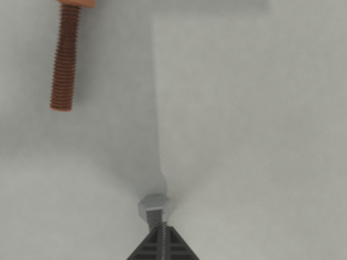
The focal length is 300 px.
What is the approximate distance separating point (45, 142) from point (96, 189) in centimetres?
2.8

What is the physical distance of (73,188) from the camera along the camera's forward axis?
4.98 inches

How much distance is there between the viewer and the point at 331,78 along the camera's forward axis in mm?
121

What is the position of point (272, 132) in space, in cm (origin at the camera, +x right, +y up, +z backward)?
(4.1, -0.1, -12.6)

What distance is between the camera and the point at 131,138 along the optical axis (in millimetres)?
122

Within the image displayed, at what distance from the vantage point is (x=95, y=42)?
0.111 m

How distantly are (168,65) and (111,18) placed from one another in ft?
0.087

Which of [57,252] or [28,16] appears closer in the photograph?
[28,16]

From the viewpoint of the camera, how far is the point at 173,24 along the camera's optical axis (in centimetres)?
11.2

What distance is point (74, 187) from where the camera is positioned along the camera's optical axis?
126 mm

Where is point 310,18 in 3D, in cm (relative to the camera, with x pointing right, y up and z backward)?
(5.2, 4.2, -11.4)

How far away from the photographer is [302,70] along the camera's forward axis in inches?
4.70

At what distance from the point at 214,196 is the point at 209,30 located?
0.227 feet

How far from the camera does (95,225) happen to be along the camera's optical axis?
0.132 meters

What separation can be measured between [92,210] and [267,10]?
0.353ft

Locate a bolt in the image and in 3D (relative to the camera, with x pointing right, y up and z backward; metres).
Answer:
(156, 213), at (-0.007, -0.033, -0.118)

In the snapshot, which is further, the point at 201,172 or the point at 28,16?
the point at 201,172
